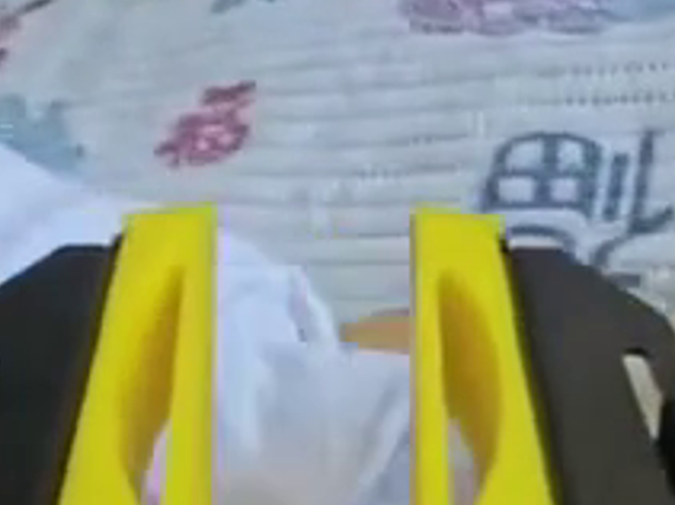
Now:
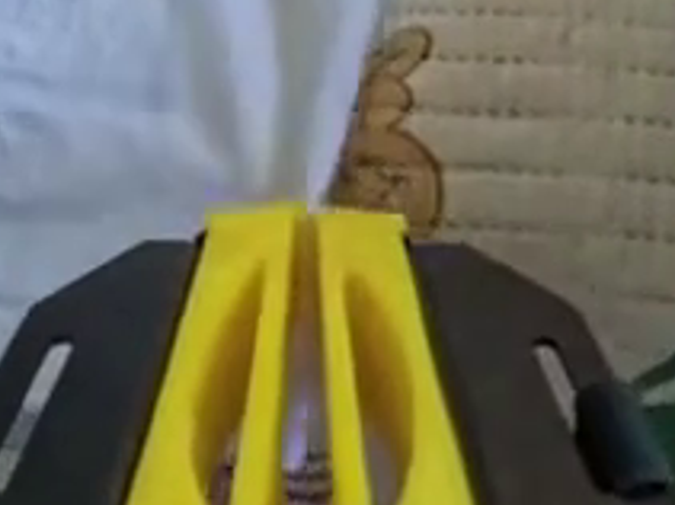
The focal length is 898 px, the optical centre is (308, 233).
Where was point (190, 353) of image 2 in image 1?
moved
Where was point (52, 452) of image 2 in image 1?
on the gripper
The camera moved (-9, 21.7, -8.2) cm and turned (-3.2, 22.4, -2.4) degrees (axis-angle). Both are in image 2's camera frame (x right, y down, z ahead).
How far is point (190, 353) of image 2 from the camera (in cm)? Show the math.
In image 1: it moved, so can't triangulate
Estimated depth ≈ 9.3 cm
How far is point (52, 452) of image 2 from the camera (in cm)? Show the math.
In image 1: it moves with the camera, so can't triangulate
Estimated depth ≈ 8.1 cm
